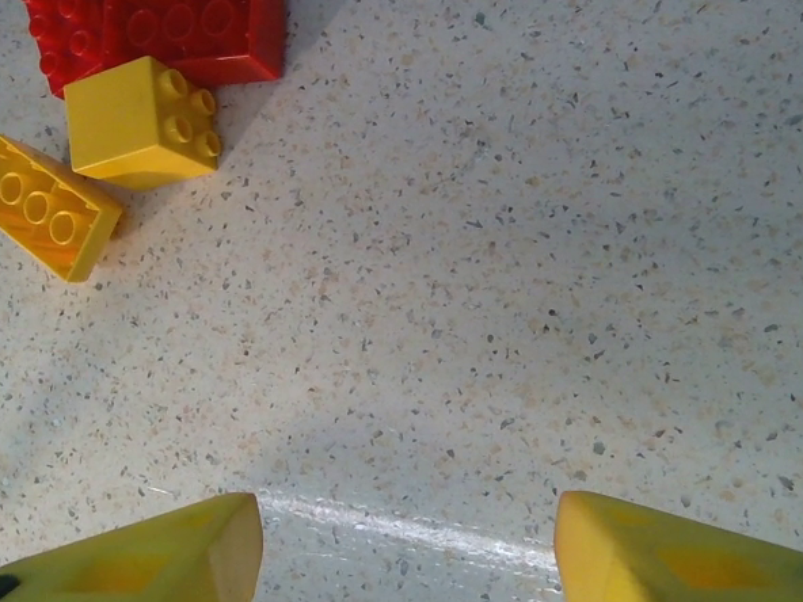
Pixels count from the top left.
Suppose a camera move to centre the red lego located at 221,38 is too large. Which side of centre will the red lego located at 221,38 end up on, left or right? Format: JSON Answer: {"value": "right"}
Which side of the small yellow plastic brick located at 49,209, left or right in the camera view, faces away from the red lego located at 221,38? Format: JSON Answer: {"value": "left"}
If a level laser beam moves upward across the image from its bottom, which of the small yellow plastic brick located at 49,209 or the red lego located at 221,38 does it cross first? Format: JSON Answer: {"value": "the small yellow plastic brick"}
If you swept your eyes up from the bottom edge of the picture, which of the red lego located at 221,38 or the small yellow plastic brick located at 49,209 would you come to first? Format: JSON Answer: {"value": "the small yellow plastic brick"}
